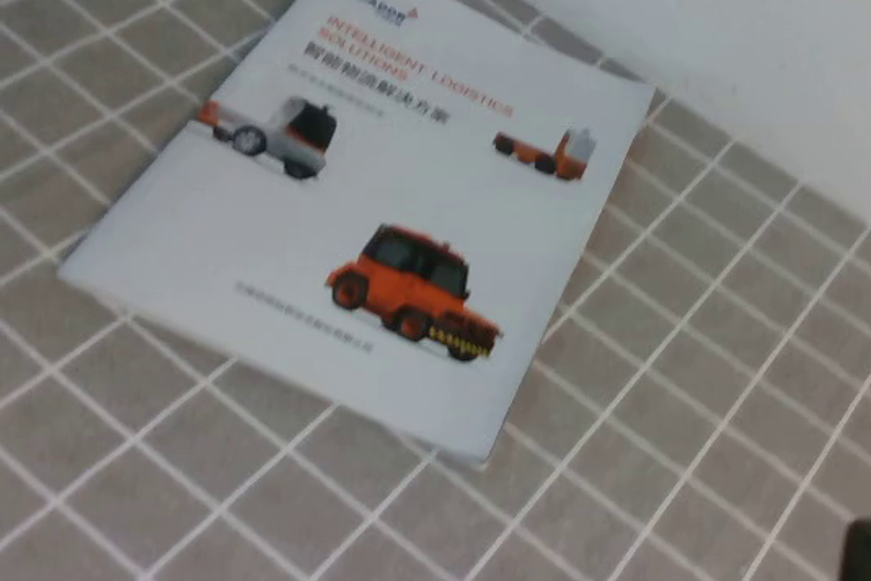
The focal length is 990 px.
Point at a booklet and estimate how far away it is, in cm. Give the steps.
Pixel: (361, 191)
Endpoints: (198, 110), (566, 281)
Size in the image = √((566 − 198)² + (281 − 110)²) = 406 px
Physical size ≈ 21.1 cm
Depth = focal length × physical size ÷ size in the image = 990 × 21.1 ÷ 406 = 51.5 cm
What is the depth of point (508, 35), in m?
0.614
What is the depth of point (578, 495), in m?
0.451
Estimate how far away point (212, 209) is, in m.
0.486
